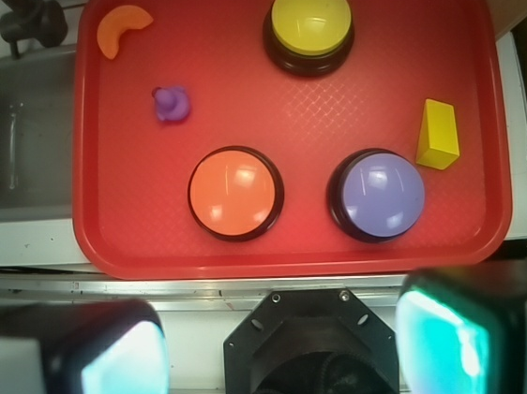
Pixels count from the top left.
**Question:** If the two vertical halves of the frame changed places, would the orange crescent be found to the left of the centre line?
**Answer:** No.

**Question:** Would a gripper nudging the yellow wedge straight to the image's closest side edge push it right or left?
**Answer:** Right.

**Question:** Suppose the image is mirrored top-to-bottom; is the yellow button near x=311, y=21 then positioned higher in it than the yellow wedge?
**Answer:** No.

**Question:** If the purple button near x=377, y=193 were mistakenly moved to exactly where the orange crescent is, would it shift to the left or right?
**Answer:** Left.

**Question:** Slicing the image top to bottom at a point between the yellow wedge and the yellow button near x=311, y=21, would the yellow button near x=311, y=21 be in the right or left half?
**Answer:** Left.

